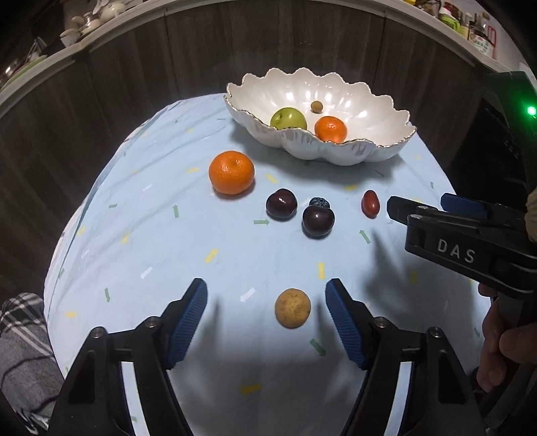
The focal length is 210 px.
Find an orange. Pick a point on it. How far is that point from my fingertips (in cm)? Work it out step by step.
Where the fingertips would meet: at (265, 282), depth ≈ 13.1 cm
Orange: at (232, 171), depth ≈ 19.3 cm
Forward = object depth − fingertip depth = 19.3 − 13.1 = 6.2 cm
Right of the fingertips ≈ -3.3 cm
Down from the fingertips ≈ -9.0 cm
Straight-line distance = √(forward² + right² + down²) = √(6.2² + (-3.3)² + (-9.0)²) = 11.4 cm
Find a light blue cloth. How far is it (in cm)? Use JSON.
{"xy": [126, 250], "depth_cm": 17.4}
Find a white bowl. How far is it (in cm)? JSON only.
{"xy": [368, 115], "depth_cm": 29.7}
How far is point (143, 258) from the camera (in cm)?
17.0
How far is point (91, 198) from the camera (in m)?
0.213
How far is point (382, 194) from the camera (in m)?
0.215
